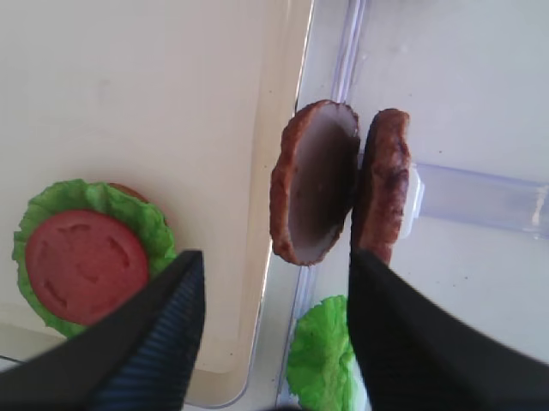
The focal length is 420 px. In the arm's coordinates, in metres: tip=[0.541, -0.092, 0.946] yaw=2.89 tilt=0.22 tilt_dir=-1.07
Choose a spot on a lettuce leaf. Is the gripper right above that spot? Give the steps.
Lettuce leaf: at (75, 194)
Going straight down, the gripper lands at: (300, 207)
Error right in the image ≈ -0.151 m
Error up in the image ≈ -0.011 m (as if seen from straight overhead; perspective puts the point's pixel above the landing spot)
Image right, in the arm's axes = (cos(yaw), sin(yaw)) = (cos(2.89), sin(2.89)) = (-0.969, 0.249)
Image up, in the arm's axes = (-sin(yaw), cos(yaw)) = (-0.249, -0.969)
Move = error right × image right + error up × image up = -0.151 × (-0.969, 0.249) + (-0.011) × (-0.249, -0.969) = (0.149, -0.027) m
Goal = tip + move = (0.541, -0.092) + (0.149, -0.027) = (0.690, -0.119) m
Length of the move = √(0.149² + (-0.027)²) = 0.151 m
Lined up (within 0.02 m)? 0.151 ≥ 0.02, so no
